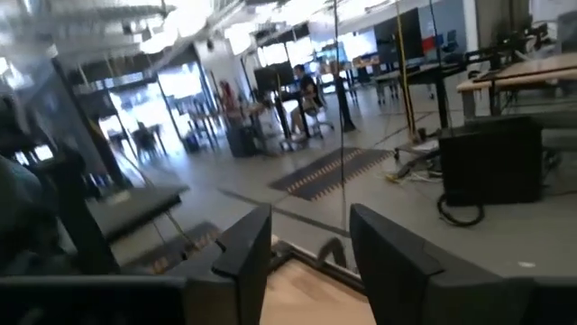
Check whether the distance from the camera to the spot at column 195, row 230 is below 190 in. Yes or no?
Yes.

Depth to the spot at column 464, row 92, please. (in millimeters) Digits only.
2545

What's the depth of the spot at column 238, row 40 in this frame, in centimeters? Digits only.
525.4

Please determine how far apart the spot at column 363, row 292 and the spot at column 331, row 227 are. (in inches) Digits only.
77.3

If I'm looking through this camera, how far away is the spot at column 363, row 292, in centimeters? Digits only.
58.0

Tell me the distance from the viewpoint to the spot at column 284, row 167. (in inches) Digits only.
173.6

